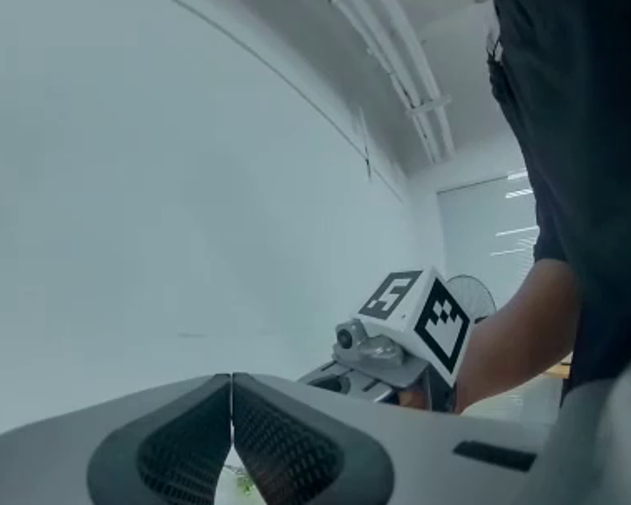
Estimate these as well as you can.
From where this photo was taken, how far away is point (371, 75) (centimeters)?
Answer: 202.5cm
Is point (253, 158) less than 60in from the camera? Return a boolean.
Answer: true
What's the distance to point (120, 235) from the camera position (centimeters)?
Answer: 38.3cm
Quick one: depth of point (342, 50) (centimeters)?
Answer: 177.2cm
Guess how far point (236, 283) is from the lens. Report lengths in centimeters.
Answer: 62.4cm
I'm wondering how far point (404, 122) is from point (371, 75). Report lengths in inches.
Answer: 25.9in
